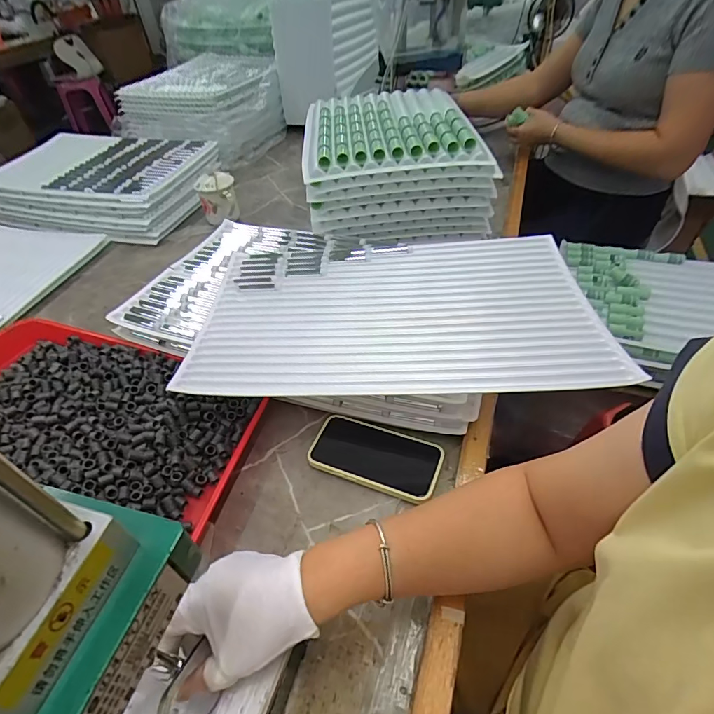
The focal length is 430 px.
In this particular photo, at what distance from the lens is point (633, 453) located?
28.6 cm

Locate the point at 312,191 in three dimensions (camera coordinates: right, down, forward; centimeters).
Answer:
(-7.3, -27.0, 70.9)

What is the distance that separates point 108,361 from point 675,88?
1.113 m

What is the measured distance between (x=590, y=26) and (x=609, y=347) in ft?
3.191

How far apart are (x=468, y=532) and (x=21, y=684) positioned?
280mm

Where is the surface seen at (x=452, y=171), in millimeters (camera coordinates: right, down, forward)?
(153, -298, 704)

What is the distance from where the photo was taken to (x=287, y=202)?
102.7 centimetres

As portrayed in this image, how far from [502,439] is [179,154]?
40.27 inches

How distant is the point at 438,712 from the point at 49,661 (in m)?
0.290

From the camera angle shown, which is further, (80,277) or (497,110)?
(497,110)

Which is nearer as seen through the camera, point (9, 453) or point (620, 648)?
point (620, 648)

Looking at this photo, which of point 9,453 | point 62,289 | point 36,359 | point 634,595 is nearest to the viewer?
point 634,595

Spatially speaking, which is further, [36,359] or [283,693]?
[36,359]

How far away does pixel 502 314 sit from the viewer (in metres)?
0.551

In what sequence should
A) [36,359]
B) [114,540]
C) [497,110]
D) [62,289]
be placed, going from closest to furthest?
1. [114,540]
2. [36,359]
3. [62,289]
4. [497,110]

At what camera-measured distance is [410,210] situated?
0.750 m

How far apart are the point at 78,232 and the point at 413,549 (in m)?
1.025

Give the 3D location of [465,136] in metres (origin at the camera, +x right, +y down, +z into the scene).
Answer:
(0.175, -0.355, 0.708)

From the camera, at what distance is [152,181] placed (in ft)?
3.068

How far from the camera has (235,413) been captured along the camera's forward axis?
21.37 inches

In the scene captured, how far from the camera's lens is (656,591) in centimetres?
20.4

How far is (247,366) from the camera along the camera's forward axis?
49.3cm

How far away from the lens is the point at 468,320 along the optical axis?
0.545m
